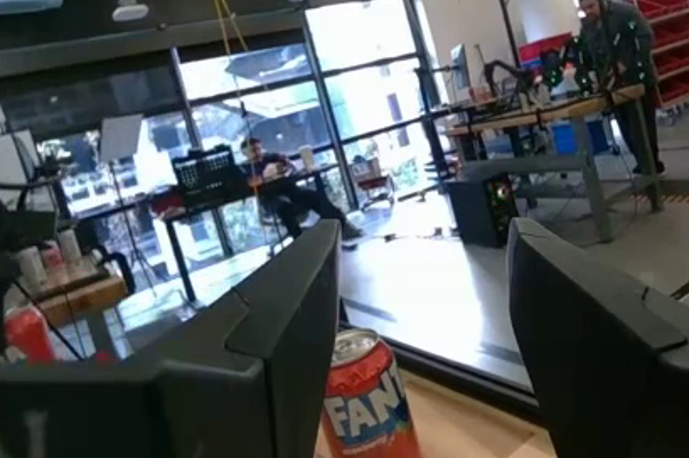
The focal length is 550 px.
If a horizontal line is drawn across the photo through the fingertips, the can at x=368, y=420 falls below it.
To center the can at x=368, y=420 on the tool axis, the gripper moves 2.0 centimeters to the left and 23.3 centimeters down.
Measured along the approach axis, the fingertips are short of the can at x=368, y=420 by 18.1 centimeters.
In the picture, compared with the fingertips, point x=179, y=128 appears higher.
